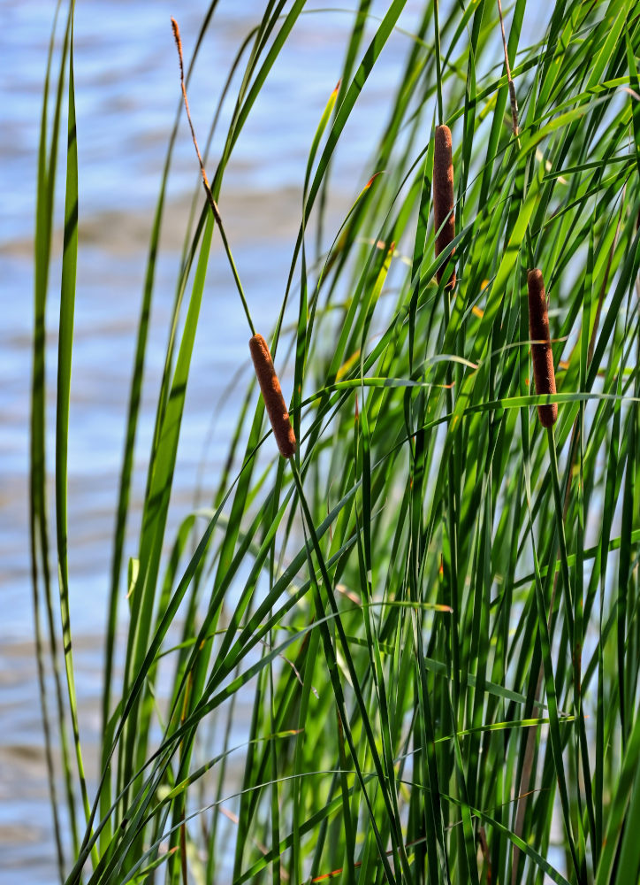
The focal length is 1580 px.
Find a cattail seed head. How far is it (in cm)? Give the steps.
Pixel: (444, 198)
Opposite edges: (442, 126), (447, 287)
Size in pixels = sqrt((447 - 442)**2 + (287 - 126)**2) = 161 px
Physical size ~ 15.0 cm
Distance from the camera = focal length * physical size / size in pixels = 1580 * 15.0 / 161 = 147.2 cm
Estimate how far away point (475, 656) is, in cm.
176.5
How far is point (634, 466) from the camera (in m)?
1.728
